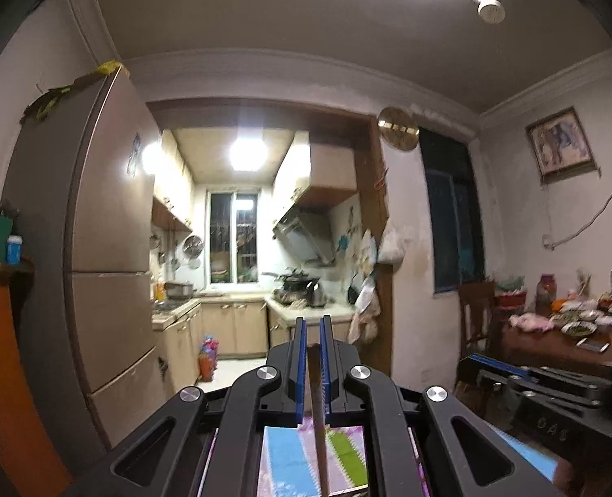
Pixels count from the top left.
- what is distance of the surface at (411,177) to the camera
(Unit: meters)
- Approx. 1.565 m
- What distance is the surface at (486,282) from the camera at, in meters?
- Approx. 1.600 m
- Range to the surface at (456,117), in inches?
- Approx. 71.0 in
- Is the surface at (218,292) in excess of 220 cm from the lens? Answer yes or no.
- Yes
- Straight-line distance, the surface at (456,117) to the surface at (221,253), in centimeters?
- Approx. 330.8 cm
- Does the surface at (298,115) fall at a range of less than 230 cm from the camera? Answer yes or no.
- Yes
